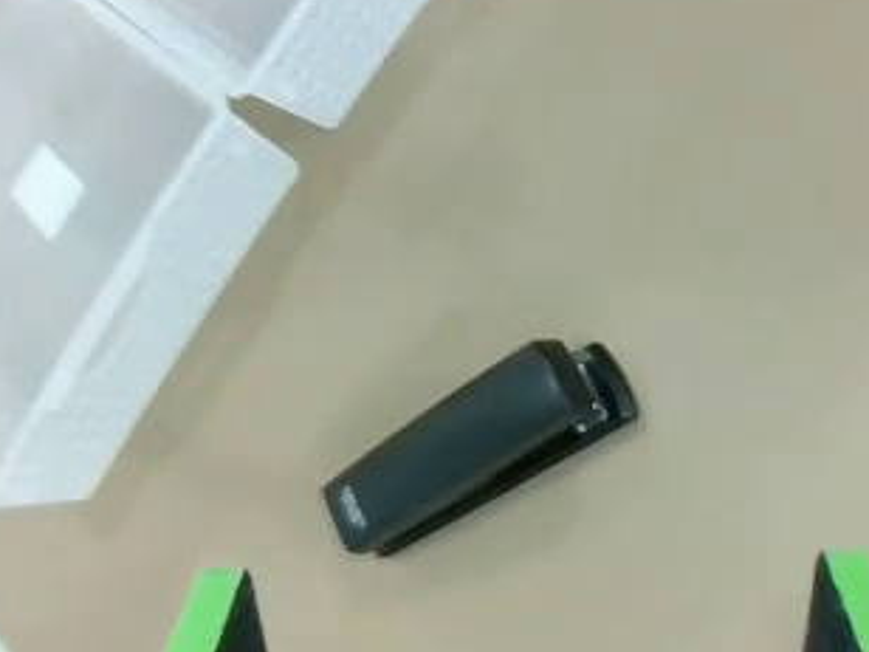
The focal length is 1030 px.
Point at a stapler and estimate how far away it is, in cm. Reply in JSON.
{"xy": [478, 447], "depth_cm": 35.1}
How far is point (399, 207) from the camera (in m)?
0.43
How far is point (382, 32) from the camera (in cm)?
43.0
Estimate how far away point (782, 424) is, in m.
0.36
